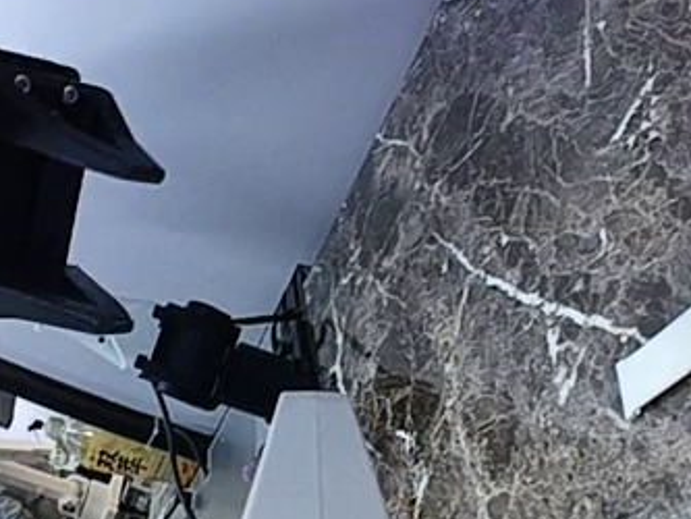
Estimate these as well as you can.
[INFO] range delta point column 548, row 283 minus the remote seen at column 681, row 353: 0.107 m
[INFO] estimated depth of point column 162, row 94: 0.747 m
[INFO] point column 289, row 212 rearward offset from point column 372, row 405: 0.314 m
